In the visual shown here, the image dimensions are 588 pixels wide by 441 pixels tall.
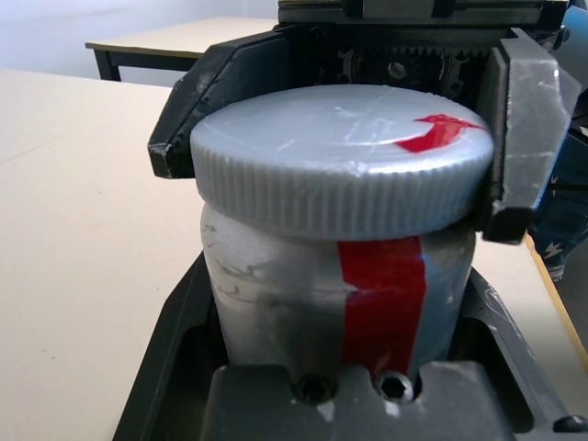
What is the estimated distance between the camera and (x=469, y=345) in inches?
3.09

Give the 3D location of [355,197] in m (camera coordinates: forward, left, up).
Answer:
(0.053, -0.009, 0.004)

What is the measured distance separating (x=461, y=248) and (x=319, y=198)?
1.18 inches

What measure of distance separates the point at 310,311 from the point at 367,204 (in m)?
0.022

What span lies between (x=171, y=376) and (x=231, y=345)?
0.014 m

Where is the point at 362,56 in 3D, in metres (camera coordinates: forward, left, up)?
(0.127, -0.024, 0.058)

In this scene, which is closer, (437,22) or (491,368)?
(491,368)

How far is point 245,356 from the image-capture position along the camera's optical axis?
7.6cm

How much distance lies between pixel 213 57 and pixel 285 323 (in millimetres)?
70

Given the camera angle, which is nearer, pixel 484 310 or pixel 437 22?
pixel 484 310

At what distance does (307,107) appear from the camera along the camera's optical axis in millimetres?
80

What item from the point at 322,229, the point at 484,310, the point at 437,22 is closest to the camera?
the point at 322,229

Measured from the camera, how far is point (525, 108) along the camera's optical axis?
6.6cm

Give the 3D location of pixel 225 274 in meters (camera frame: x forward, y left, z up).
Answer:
(0.069, 0.013, -0.010)

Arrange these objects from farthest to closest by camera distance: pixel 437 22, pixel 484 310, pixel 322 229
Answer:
1. pixel 437 22
2. pixel 484 310
3. pixel 322 229

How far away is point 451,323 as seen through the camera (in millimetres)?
74

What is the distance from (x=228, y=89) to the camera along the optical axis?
0.091 metres

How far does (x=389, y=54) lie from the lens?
123mm

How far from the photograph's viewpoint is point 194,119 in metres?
0.083

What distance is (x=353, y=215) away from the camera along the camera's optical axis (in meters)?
0.055

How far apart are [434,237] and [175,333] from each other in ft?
0.181
